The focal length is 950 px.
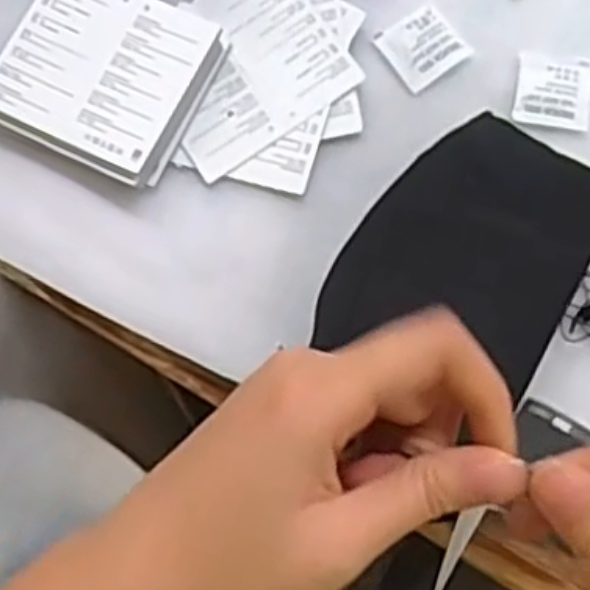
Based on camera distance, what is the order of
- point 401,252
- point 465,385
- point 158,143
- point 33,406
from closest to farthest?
point 465,385, point 401,252, point 158,143, point 33,406

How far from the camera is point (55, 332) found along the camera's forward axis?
0.568m

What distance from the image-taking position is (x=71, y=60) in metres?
0.508

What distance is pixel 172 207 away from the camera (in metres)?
0.498

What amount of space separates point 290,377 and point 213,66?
0.937 feet

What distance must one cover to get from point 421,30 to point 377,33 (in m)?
0.024

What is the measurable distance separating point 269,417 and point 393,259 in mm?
172

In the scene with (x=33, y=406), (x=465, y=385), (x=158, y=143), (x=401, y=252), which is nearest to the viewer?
(x=465, y=385)

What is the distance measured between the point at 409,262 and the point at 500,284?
4.2 cm

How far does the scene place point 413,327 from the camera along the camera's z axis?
10.45 inches

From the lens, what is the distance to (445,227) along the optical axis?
1.378ft

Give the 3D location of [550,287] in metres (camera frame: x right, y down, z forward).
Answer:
(0.115, -0.003, 0.422)

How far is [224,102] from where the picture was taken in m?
0.504

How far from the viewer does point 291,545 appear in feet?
0.836

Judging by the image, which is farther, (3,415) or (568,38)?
(3,415)

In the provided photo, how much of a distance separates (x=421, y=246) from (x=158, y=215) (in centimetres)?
15.0

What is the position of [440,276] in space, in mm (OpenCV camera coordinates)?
(64, -8, 415)

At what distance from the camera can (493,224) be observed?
0.423 meters

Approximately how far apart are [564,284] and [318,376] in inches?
8.02

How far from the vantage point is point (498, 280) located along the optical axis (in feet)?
1.371

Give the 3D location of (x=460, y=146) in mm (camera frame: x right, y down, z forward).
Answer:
(78, -70, 440)

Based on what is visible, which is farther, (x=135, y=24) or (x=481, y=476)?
(x=135, y=24)
